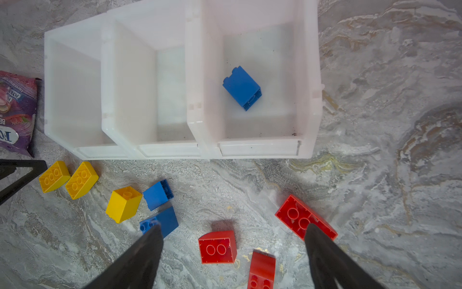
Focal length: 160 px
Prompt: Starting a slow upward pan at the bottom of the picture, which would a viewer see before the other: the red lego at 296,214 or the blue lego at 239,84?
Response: the red lego

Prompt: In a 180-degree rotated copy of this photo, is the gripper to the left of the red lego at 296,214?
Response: no

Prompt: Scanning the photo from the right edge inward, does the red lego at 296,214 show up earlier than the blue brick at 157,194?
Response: yes

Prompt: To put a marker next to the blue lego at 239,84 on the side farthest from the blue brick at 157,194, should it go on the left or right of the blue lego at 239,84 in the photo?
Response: right

